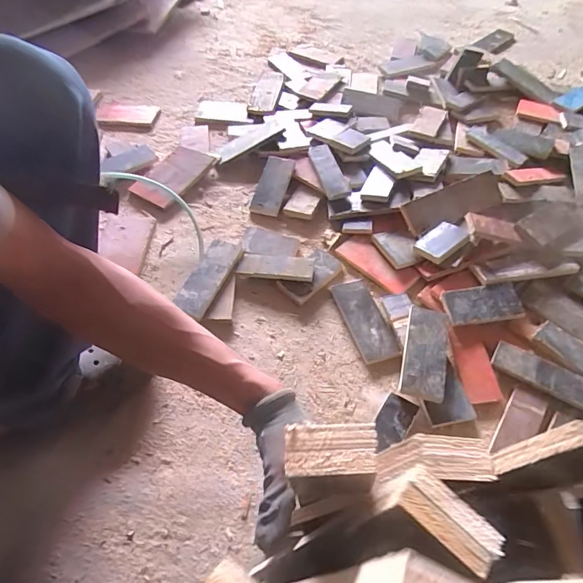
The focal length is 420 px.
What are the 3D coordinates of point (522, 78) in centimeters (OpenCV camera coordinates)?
(64.3, -59.2, 118.1)

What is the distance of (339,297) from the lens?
2.466ft

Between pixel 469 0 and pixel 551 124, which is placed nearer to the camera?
pixel 551 124

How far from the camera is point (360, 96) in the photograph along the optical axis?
111.0 cm

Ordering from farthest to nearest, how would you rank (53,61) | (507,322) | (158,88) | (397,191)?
(158,88) > (397,191) > (507,322) > (53,61)

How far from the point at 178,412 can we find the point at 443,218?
57.9 centimetres

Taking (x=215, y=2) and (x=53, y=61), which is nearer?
(x=53, y=61)

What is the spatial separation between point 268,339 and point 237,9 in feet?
4.165

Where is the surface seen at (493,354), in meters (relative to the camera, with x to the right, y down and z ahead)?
(0.320, 0.101, 0.673)

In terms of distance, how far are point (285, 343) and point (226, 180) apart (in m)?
0.439

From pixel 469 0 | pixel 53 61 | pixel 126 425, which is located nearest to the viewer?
pixel 53 61

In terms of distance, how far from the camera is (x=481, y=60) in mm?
1147

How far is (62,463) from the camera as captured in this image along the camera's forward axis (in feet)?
1.897

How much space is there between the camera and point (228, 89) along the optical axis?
1.156m

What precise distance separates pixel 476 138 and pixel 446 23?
70.8 centimetres

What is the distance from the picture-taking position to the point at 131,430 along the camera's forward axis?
0.619 m

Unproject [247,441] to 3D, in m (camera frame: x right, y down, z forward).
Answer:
(-0.064, 0.215, 0.610)

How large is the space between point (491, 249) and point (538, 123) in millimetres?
512

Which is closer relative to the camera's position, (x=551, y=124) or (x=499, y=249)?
(x=499, y=249)

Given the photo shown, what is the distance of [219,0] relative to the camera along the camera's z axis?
145.5cm

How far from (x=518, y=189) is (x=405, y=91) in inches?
18.16

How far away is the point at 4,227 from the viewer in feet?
1.002

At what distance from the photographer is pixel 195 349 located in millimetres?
412
